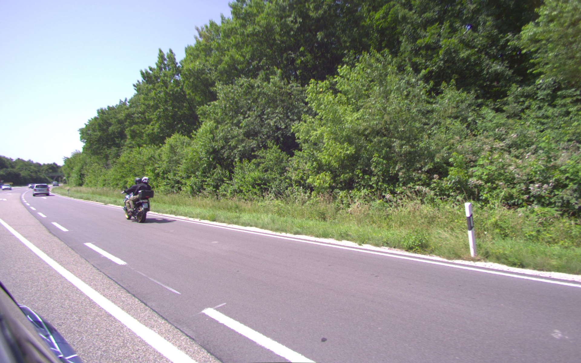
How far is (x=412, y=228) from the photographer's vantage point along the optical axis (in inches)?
263

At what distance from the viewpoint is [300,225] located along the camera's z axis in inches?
362

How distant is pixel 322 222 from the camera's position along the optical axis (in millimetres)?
9861

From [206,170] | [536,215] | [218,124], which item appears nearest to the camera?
[536,215]

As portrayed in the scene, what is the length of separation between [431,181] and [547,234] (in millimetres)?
4491

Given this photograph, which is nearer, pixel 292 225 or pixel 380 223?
pixel 380 223

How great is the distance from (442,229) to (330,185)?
592 cm

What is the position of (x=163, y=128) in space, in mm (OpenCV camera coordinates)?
(-18158, -7474, 44838)

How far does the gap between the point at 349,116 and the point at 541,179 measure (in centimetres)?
624

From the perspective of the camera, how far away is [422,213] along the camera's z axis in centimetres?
966

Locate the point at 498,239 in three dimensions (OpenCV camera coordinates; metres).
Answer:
(4.93, 1.34, 7.00)

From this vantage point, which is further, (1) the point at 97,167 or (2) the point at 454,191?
(1) the point at 97,167

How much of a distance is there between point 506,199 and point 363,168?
17.4ft

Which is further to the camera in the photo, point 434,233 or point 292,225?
point 292,225

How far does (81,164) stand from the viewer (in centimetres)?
6630

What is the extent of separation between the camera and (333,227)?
9.42 metres

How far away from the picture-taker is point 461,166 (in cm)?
916

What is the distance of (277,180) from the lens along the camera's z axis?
1546 cm

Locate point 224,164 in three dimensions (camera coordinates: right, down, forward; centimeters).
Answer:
(-413, -103, 2032)

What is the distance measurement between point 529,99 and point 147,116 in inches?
1522

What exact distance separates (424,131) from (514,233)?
4701 mm

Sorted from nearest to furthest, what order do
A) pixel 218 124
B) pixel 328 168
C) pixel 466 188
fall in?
pixel 466 188
pixel 328 168
pixel 218 124

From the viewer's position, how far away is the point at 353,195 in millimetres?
12508
